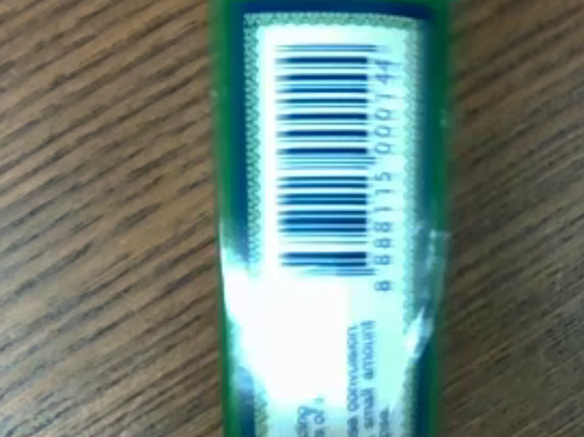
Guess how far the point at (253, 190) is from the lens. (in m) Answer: 0.072
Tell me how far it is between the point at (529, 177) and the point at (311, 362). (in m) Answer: 0.056
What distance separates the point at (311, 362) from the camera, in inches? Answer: 2.9
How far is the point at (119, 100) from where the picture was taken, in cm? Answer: 10.5
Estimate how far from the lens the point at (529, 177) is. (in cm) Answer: 11.0
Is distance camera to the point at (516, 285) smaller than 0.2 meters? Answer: Yes
